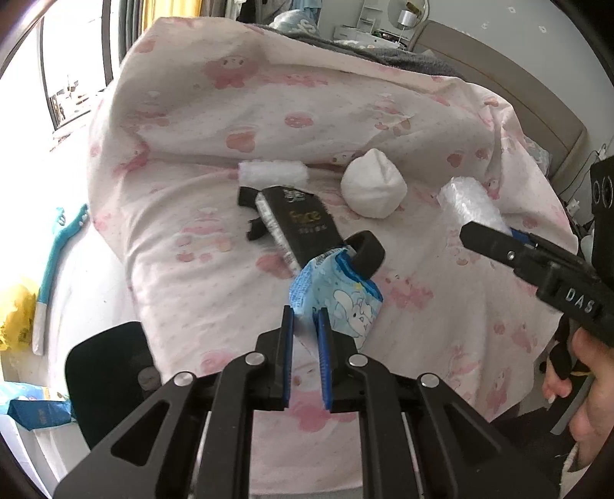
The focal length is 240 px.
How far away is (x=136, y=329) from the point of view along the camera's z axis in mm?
277

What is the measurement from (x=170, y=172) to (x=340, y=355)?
10.14 inches

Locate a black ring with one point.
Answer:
(365, 251)

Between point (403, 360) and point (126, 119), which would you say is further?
point (126, 119)

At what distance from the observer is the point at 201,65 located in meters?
0.177

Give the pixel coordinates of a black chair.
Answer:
(107,376)

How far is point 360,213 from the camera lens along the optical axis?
23.8cm

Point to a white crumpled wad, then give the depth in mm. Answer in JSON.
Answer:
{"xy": [372, 188], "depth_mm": 211}

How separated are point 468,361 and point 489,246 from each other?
0.109 m

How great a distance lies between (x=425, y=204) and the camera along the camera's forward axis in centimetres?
28.4

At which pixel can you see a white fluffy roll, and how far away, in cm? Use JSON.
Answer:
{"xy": [273, 174], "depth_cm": 20.3}

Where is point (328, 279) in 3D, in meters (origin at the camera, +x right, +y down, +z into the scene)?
(0.014, 0.015, 0.143)

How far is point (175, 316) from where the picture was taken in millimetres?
150

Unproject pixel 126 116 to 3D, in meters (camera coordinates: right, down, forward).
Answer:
(-0.196, -0.151, 0.168)

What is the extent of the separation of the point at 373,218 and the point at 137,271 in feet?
0.809

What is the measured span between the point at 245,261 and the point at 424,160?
0.810ft

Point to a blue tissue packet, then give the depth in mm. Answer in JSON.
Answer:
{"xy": [338, 294], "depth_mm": 144}

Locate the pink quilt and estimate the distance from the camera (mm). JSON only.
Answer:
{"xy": [230, 115], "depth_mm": 211}

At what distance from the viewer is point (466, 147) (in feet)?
0.814

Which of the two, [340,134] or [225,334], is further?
[340,134]

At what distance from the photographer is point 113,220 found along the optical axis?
25.2 centimetres

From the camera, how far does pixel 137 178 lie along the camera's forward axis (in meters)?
0.228

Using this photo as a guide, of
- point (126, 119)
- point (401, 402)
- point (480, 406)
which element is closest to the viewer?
point (401, 402)
